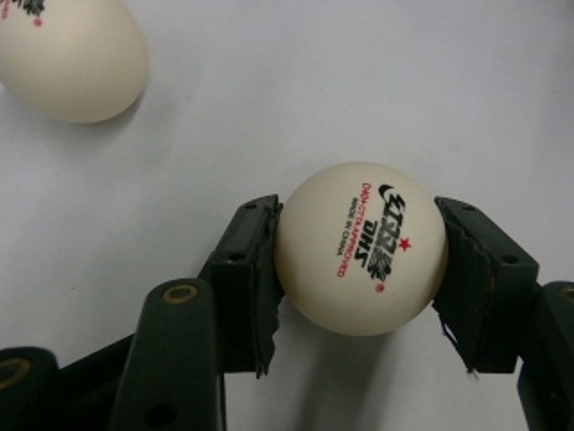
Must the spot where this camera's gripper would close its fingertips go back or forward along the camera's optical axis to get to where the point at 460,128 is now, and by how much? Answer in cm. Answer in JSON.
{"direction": "forward", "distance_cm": 2.2}

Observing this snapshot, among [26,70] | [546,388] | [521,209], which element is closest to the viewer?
[546,388]

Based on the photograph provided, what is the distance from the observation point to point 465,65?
5.53 inches

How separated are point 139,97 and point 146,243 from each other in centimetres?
5.0

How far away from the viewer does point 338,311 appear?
0.217 ft

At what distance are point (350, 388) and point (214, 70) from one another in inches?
4.43

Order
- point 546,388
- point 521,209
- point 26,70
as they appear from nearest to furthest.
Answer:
point 546,388 < point 26,70 < point 521,209

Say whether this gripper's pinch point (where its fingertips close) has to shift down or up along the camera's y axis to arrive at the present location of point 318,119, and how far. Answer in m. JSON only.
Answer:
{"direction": "up", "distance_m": 0.040}

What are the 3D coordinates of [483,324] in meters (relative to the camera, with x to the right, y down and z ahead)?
(0.035, 0.019, 0.066)

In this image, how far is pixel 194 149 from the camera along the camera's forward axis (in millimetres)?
129

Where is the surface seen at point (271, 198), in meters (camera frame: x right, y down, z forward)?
(-0.004, -0.004, 0.098)

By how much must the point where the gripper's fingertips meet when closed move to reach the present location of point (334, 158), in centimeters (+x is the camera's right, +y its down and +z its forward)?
(-0.4, -2.5, 1.8)

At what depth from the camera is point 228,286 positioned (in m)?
0.070

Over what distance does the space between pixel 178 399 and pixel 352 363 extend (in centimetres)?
7.4

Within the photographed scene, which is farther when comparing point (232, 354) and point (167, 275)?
point (167, 275)

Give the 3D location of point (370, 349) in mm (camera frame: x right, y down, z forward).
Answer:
(25, 39, 113)

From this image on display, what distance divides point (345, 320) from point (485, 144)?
0.322 ft

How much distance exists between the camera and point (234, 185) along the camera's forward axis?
126 mm

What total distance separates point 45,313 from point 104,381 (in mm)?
62

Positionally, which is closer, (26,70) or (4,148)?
(26,70)

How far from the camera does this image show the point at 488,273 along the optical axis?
0.210 ft

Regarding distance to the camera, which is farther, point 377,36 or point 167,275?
point 377,36

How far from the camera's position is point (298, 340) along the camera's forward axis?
0.113 m

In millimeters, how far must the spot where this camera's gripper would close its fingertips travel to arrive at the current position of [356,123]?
45

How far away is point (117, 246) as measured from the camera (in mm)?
120

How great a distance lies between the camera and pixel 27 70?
102mm

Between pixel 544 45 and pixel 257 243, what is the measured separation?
5.72 inches
